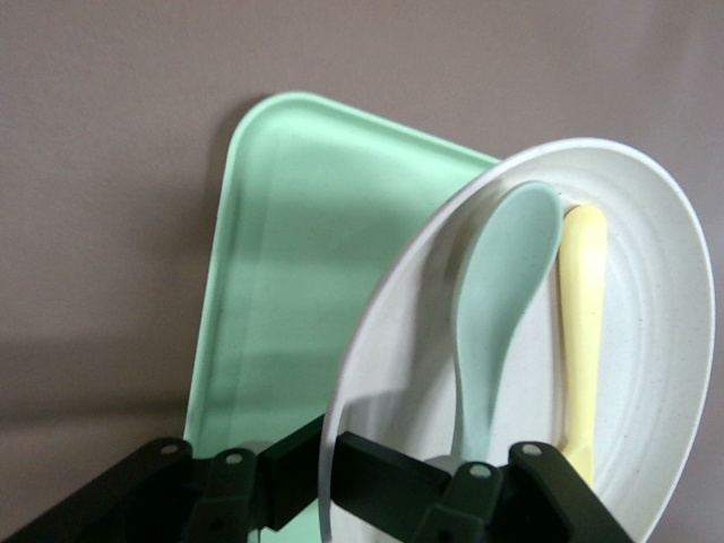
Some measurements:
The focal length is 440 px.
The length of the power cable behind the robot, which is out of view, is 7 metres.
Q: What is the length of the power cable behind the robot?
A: The power cable is 7 metres long.
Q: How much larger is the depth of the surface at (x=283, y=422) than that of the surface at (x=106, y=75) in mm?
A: 62
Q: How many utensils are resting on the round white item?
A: Two utensils
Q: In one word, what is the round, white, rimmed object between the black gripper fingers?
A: Plate
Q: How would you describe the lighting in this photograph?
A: Dim, with soft shadows
